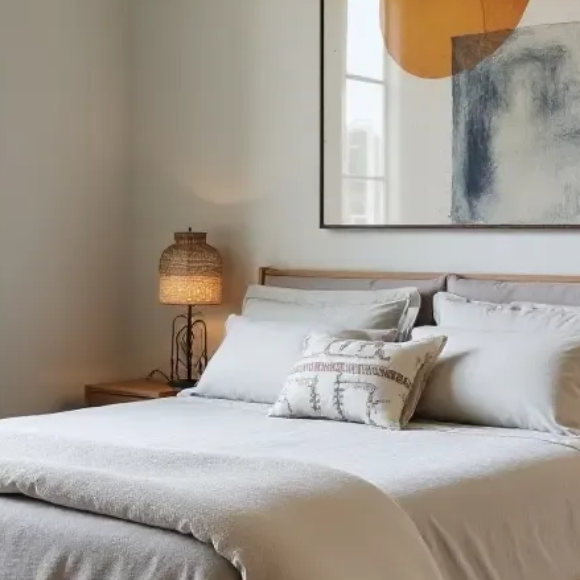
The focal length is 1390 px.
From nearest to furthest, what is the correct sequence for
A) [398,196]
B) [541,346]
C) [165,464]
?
[165,464] → [541,346] → [398,196]

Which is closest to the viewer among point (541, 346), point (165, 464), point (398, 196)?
point (165, 464)

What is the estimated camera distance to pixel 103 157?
17.4ft

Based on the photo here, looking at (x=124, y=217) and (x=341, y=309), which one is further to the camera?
(x=124, y=217)

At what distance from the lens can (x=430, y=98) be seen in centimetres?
453

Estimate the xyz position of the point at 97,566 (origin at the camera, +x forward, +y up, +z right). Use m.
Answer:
(2.47, -0.49, -0.35)

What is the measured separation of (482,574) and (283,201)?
2249mm

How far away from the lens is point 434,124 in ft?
14.8

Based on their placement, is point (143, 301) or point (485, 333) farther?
point (143, 301)

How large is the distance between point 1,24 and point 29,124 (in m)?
0.37

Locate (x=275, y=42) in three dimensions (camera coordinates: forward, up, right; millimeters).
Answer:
(4956, 883, -53)

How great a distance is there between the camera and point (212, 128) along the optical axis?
5144 mm

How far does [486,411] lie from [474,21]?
1.35 meters

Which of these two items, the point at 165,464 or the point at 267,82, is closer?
the point at 165,464

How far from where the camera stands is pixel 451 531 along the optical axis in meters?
2.88

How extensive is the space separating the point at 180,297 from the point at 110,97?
0.94 m

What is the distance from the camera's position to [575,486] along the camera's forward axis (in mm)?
3355

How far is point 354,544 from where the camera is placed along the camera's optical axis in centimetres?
254

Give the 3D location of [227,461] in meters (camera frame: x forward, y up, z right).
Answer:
(2.78, -0.34, -0.13)

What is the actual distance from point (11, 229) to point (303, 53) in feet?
3.97

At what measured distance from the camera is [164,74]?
5.28 m

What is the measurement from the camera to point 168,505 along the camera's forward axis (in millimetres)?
2463

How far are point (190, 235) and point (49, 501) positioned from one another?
2.43 m
